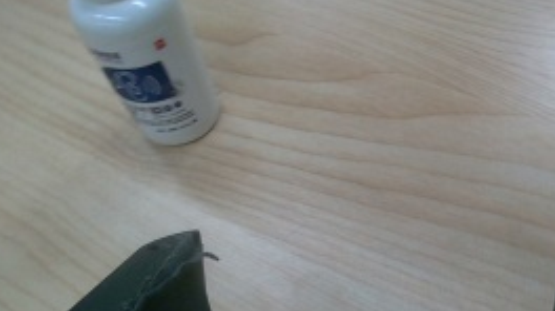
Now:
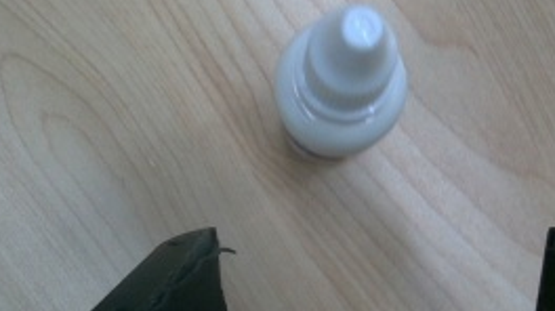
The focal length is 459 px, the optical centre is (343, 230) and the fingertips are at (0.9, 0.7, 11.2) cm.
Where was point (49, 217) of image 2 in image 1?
out of view
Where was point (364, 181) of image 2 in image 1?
[231, 139]
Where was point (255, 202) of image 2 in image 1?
[142, 198]
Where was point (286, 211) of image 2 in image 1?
[175, 191]
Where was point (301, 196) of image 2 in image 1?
[181, 174]
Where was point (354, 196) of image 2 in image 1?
[227, 153]
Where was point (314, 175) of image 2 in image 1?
[185, 155]
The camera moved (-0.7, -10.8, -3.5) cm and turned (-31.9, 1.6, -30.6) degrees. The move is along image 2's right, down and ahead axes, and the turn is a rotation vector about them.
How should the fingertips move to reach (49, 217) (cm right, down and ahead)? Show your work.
In image 1: out of view, so can't triangulate
Estimated depth ~ 14.3 cm
Right of the camera = (x - centre x) * depth / focal length = (49 - 343) * 14.3 / 459 = -9.2 cm
Down from the camera = (y - centre y) * depth / focal length = (217 - 230) * 14.3 / 459 = -0.4 cm
Offset = (right, down, depth) - fingertips = (-9.2, -0.4, 14.3) - (0.9, 0.7, 11.2) = (-10.1, -1.1, 3.1) cm
Between the fingers? no
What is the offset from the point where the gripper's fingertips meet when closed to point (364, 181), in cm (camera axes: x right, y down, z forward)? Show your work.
In image 1: (231, 139)
Lens distortion: small
Corrected for the turn = (231, 139) rotated by (31.9, -1.6, 30.6) degrees = (345, -264)
Shift in y = -264 - 181 = -445 px
Pixels from centre = -264 - 230 = -494 px
Depth = (focal length * move down - pixels from centre * move ahead) / shift = (459 * (-10.8) - (-494) * (-3.5)) / (-445) = (-4957.2 - 1729) / (-445) = -6686.2 / (-445) = 15.0 cm
Right of the camera = (x - centre x) * depth / focal length = (364 - 343) * 15.0 / 459 = 0.7 cm
Down from the camera = (y - centre y) * depth / focal length = (181 - 230) * 15.0 / 459 = -1.6 cm
Offset = (right, down, depth) - fingertips = (0.7, -1.6, 15.0) - (0.9, 0.7, 11.2) = (-0.2, -2.3, 3.8) cm
Between the fingers? no
